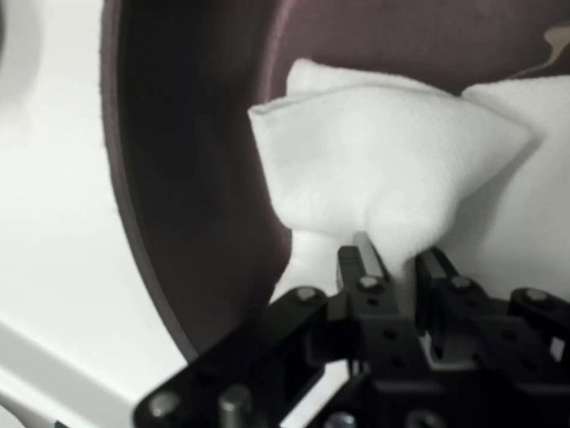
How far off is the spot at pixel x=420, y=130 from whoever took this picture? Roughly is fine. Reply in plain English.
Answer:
Seen from the camera, the spot at pixel x=420, y=130 lies at a depth of 6 inches.
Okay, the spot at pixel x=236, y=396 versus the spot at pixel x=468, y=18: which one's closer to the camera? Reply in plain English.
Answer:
For the spot at pixel x=236, y=396 versus the spot at pixel x=468, y=18, closer to the camera is the spot at pixel x=236, y=396.
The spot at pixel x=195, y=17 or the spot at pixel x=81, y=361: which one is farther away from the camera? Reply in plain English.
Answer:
Of the spot at pixel x=195, y=17 and the spot at pixel x=81, y=361, the one sitting further away is the spot at pixel x=81, y=361.
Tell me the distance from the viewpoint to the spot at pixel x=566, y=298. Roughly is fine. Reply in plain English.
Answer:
The estimated depth of the spot at pixel x=566, y=298 from the camera is 6 inches.
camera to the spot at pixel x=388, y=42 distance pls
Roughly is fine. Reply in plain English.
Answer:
Looking through the camera, the spot at pixel x=388, y=42 is about 7 inches away.
